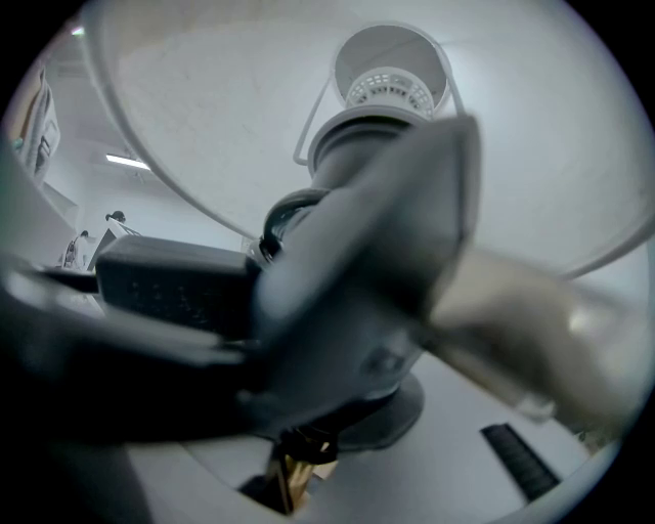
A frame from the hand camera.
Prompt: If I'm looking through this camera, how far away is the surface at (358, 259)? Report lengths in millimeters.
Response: Along the camera's viewing axis, the surface at (358, 259) is 68 mm out.

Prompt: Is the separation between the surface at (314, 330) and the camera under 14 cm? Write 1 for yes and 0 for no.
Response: 1

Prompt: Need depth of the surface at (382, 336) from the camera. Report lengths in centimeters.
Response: From the lens, the surface at (382, 336) is about 7.0 cm away.

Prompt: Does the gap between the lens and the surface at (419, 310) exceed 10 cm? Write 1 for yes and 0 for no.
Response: 0

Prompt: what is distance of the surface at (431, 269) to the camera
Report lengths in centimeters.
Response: From the viewpoint of this photo, the surface at (431, 269) is 7.4 cm away.

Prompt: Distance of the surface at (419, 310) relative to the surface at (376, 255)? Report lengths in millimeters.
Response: The vector from the surface at (376, 255) to the surface at (419, 310) has a length of 40 mm.

